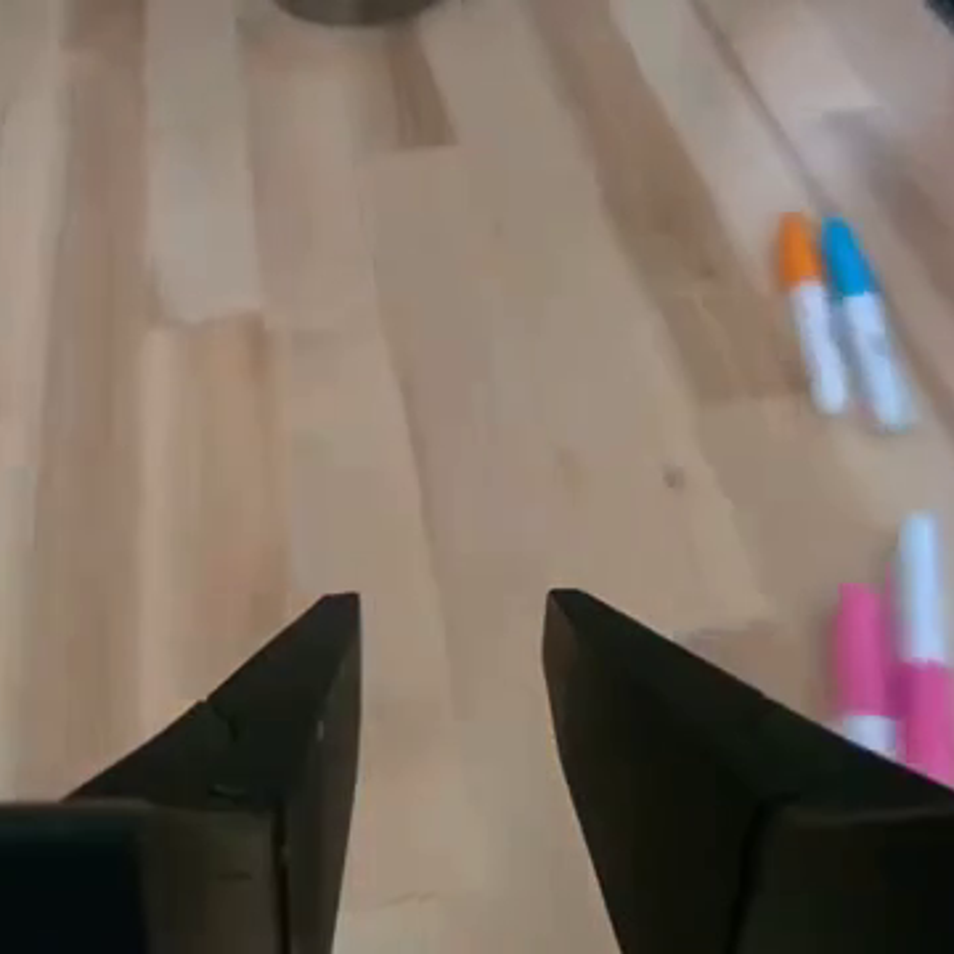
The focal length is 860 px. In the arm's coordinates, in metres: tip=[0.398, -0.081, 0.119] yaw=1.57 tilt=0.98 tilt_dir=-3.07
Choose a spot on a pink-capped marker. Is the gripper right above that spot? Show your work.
Pink-capped marker: pixel (862, 653)
Where the gripper would land: (483, 859)
Error right in the image ~ 0.102 m
Error up in the image ~ 0.047 m
Image right, in the arm's axes = (cos(yaw), sin(yaw)) = (cos(1.57), sin(1.57)) = (0.001, 1.000)
Image up, in the arm's axes = (-sin(yaw), cos(yaw)) = (-1.000, 0.001)
Move = error right * image right + error up * image up = 0.102 * (0.001, 1.000) + 0.047 * (-1.000, 0.001) = (-0.047, 0.102) m
New position = tip + move = (0.398, -0.081) + (-0.047, 0.102) = (0.351, 0.021) m
Distance to move = sqrt((-0.047)**2 + 0.102**2) = 0.112 m
Lined up (within 0.02 m)? 0.112 >= 0.02, so no
